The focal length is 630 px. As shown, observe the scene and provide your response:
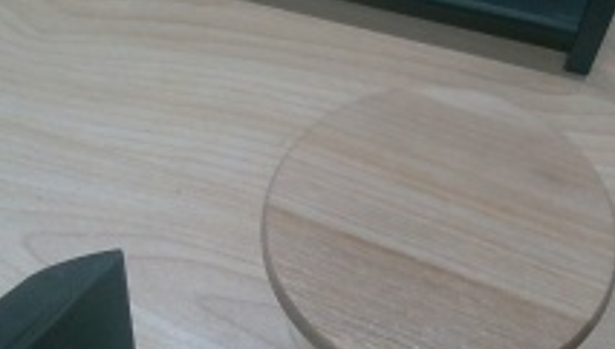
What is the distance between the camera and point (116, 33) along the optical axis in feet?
0.919

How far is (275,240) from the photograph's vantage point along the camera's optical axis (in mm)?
115

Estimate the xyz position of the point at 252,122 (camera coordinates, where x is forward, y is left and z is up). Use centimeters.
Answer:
(24.6, 2.0, 1.9)

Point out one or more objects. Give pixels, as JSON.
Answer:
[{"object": "wooden-lidded glass jar", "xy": [440, 243]}]

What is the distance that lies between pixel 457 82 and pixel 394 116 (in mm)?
130

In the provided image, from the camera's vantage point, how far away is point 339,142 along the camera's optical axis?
12.8cm

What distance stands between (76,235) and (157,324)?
0.152 feet

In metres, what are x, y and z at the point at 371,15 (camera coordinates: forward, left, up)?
(0.276, -0.028, 0.068)

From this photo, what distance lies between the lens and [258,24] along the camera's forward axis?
278mm

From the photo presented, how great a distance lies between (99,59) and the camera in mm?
272

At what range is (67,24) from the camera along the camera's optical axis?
0.285m

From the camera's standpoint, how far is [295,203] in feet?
0.392

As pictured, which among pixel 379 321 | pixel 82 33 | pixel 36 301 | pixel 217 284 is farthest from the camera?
pixel 82 33

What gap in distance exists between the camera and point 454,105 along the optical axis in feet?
0.431

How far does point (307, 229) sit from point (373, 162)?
0.020m

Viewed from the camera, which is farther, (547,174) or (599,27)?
(599,27)

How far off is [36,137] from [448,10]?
0.549 ft

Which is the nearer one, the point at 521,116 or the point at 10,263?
the point at 521,116
